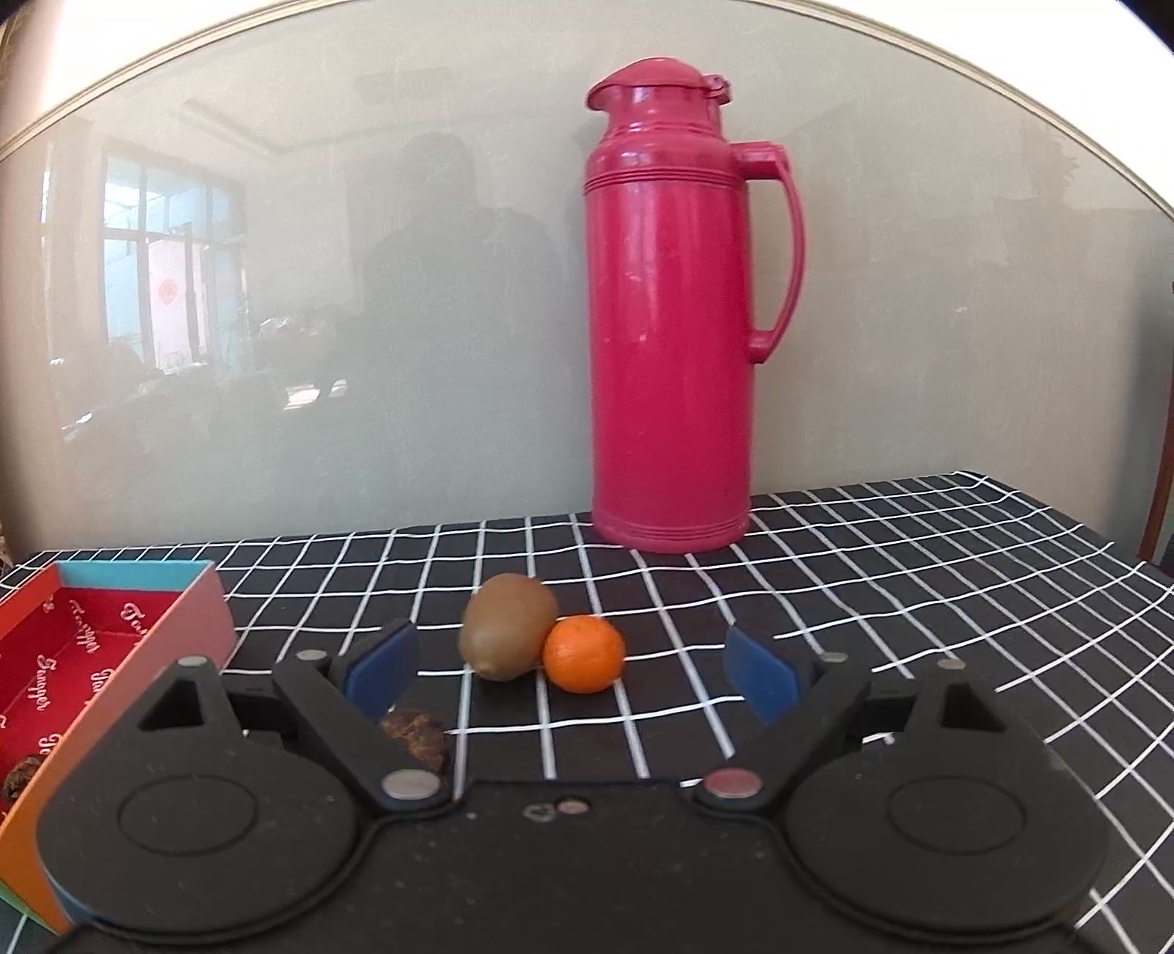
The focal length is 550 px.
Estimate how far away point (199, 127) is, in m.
0.35
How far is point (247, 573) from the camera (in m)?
0.38
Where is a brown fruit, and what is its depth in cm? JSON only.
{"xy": [511, 614], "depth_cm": 26.2}
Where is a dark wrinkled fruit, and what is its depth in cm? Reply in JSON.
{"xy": [413, 726], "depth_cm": 20.1}
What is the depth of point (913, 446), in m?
0.54
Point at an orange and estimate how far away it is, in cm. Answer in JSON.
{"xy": [585, 647], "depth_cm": 25.1}
